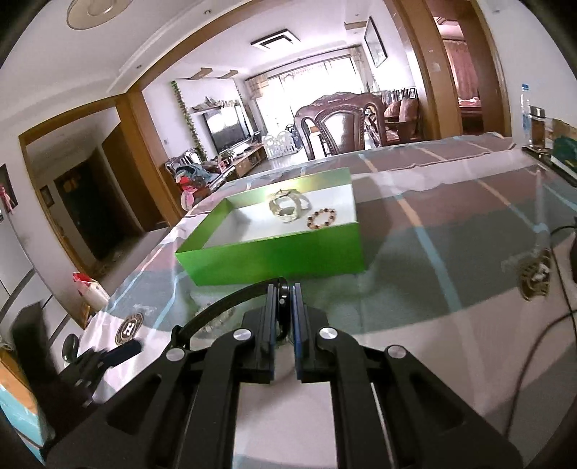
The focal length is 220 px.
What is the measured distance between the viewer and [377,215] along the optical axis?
1.167ft

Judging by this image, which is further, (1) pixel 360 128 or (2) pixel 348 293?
(1) pixel 360 128

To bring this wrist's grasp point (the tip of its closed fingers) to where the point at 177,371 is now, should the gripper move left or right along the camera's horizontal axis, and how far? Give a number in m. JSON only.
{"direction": "left", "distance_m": 0.034}

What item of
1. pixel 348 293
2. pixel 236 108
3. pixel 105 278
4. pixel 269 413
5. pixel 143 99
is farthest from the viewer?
pixel 236 108

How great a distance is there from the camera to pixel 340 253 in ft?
0.830

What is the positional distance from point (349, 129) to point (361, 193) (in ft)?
2.223

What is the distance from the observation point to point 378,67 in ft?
10.667

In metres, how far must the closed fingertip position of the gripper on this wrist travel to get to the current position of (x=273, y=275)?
0.169

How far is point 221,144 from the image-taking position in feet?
14.102

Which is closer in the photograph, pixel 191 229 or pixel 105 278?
pixel 191 229

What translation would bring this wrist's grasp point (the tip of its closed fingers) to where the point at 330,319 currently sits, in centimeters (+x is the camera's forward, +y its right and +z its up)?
(9.5, 4.7, -5.5)

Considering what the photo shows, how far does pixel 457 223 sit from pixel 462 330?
0.609 feet

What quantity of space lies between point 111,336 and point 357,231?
46.8 cm

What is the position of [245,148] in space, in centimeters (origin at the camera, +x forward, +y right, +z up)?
(482.4, -91.8, 200.4)

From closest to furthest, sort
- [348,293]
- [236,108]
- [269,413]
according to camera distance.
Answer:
[269,413] < [348,293] < [236,108]

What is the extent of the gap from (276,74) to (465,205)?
622.7 cm

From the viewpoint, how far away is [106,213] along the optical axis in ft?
11.733

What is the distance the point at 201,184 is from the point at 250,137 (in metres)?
2.851

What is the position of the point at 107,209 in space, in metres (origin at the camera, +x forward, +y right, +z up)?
(3.561, -3.753, 0.526)

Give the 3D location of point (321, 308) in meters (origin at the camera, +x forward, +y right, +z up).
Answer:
(0.242, 0.041, -0.084)

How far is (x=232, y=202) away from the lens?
19.02 inches

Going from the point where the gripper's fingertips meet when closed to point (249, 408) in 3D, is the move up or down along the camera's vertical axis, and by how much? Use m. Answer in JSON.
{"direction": "down", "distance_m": 0.128}

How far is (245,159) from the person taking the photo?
4264 mm

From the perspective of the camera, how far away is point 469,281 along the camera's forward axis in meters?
0.184

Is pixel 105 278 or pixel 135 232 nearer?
pixel 105 278

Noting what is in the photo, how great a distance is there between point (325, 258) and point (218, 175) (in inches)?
132.37

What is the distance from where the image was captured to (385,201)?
385 mm
